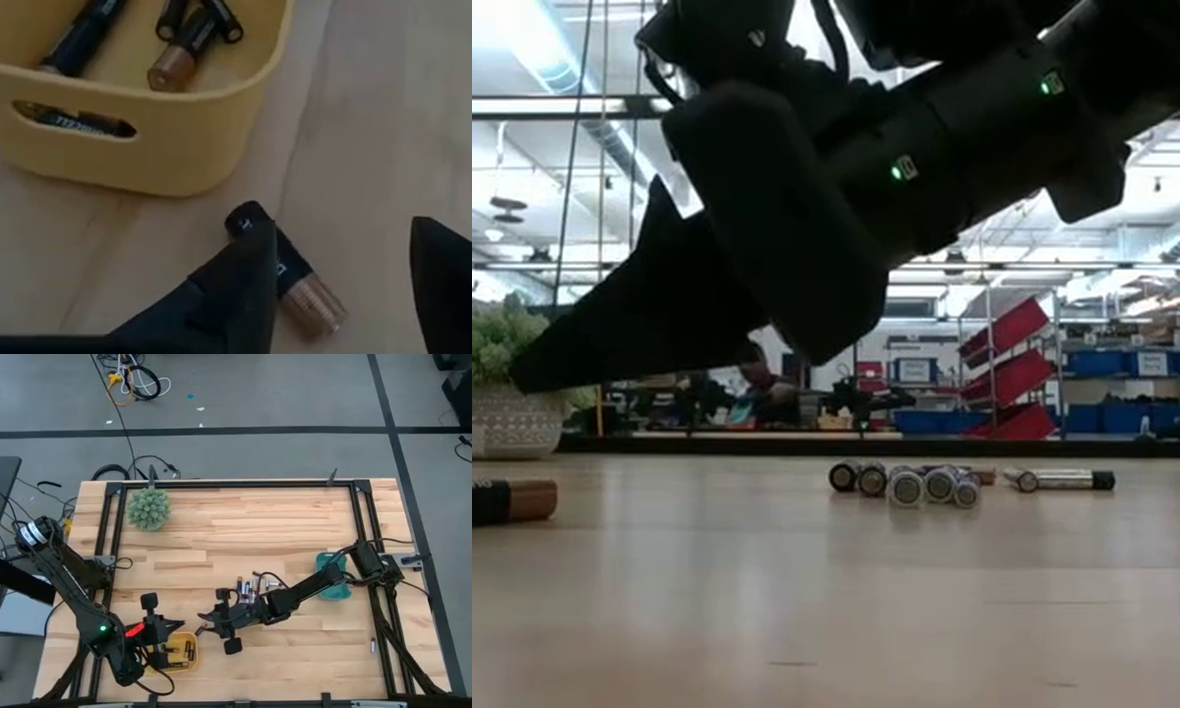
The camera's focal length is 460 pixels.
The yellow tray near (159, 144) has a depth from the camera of 0.140 meters.
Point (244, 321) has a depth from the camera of 0.072 meters.
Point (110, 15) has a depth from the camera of 0.211 meters.
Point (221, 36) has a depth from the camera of 0.220 meters.
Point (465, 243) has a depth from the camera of 0.085 meters.
